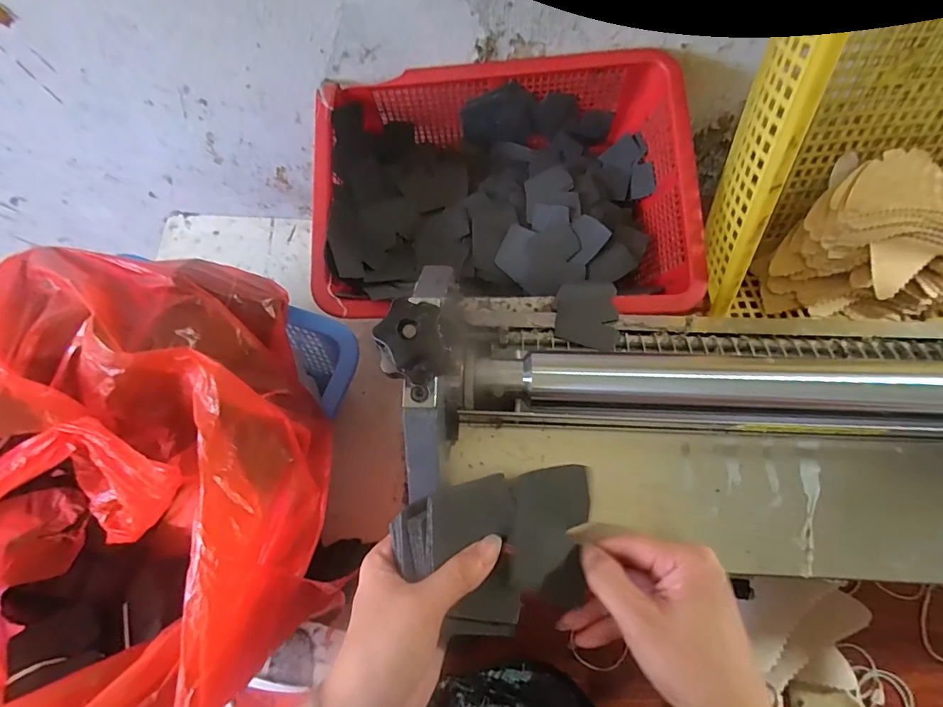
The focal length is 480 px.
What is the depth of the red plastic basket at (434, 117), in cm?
53.1
